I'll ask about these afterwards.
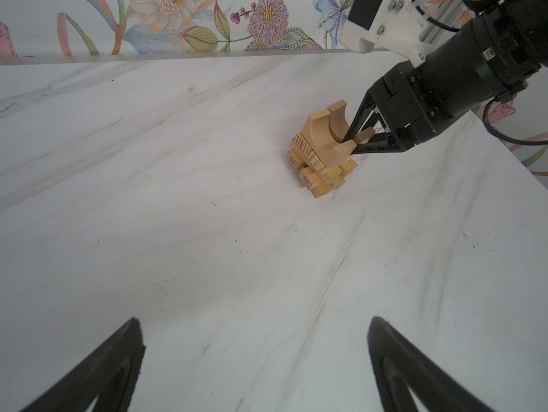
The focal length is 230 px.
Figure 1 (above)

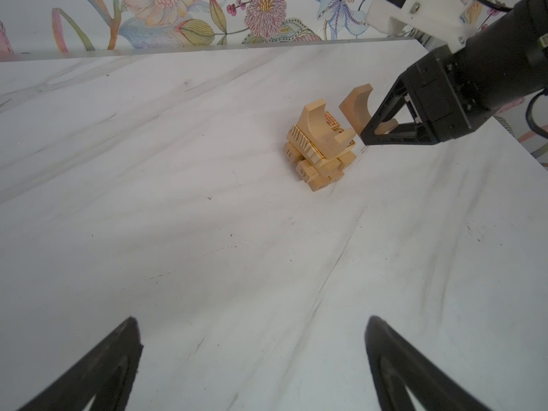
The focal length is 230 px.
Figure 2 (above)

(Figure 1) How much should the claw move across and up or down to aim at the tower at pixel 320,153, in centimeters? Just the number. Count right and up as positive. (8.2, 0.9)
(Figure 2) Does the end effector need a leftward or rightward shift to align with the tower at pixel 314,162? right
